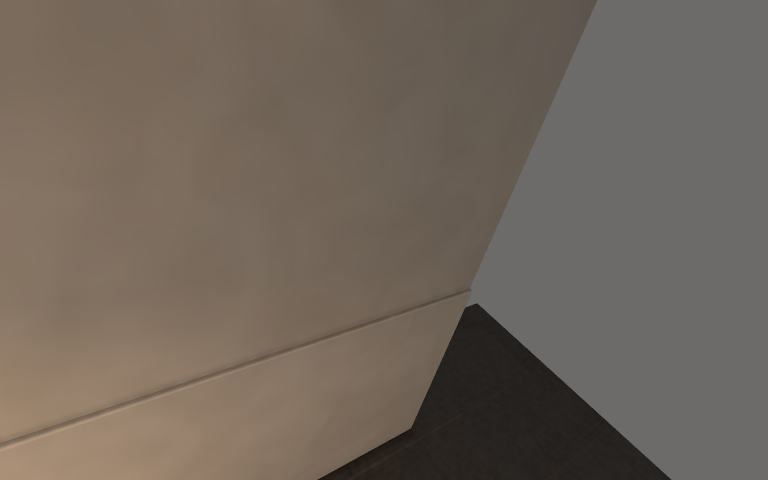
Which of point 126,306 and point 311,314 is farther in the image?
point 311,314

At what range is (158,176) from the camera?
0.975 meters

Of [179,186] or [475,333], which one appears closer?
[179,186]

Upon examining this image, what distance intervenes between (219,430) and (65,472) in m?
0.461

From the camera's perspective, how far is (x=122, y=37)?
79.6 centimetres

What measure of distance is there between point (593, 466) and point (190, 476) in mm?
2499

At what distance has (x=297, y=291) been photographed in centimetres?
145.8

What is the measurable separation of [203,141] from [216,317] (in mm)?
564

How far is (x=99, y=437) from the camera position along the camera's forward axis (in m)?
1.281

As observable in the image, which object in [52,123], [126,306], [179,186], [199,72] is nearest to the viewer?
[52,123]

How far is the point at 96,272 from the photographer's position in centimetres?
101.6

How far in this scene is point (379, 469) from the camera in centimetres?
251.3

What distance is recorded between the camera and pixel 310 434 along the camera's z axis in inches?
80.13

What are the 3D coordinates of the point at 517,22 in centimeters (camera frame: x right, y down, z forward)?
(41.1, -67.0, 135.5)

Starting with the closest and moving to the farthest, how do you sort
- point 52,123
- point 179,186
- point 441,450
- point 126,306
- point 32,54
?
point 32,54
point 52,123
point 179,186
point 126,306
point 441,450

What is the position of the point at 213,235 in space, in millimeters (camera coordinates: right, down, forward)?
(-444, -12, 1145)

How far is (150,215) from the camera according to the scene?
39.97 inches

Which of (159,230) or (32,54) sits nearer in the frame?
(32,54)

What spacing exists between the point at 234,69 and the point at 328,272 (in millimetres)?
742

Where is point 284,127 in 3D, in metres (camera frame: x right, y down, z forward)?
(-0.246, -0.279, 1.090)

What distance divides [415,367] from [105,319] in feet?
5.084

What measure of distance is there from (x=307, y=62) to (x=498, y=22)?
63.4 cm

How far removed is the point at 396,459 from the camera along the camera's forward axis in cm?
258.9
